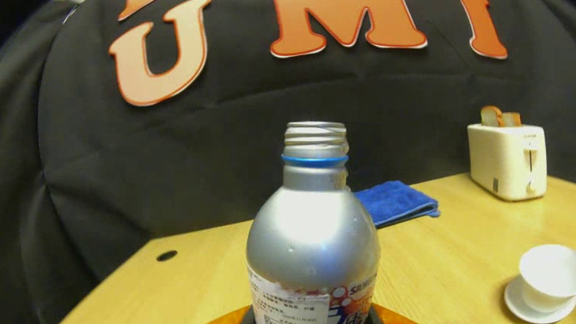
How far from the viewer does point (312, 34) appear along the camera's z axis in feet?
1.691

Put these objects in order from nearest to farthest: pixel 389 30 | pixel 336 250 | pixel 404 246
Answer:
1. pixel 336 250
2. pixel 404 246
3. pixel 389 30

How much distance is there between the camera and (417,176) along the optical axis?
616mm

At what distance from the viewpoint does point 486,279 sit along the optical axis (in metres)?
0.190

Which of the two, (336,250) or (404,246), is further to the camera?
(404,246)

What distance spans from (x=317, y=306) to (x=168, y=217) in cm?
66.2

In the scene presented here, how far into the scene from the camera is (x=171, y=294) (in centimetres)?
33.8

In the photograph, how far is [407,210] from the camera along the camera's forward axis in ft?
1.416

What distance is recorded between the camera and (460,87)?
55.1 centimetres

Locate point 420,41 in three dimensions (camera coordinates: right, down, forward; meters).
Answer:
(0.327, -0.382, 0.507)

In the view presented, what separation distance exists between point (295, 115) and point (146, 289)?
544 mm

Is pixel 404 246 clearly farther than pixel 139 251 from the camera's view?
No

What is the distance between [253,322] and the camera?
4.16 inches

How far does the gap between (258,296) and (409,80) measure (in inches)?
24.70

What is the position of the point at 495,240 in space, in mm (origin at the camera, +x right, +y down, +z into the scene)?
(326, 123, 264)

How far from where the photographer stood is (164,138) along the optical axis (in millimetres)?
572

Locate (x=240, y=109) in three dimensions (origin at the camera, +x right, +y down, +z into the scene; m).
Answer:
(-0.112, -0.143, 0.567)

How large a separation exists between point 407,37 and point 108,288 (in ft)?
3.264

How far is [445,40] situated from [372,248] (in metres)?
0.736

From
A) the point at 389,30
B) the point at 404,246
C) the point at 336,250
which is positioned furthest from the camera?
the point at 389,30

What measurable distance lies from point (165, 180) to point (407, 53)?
722 millimetres

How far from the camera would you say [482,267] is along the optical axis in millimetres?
215

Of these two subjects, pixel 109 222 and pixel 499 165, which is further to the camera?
pixel 109 222
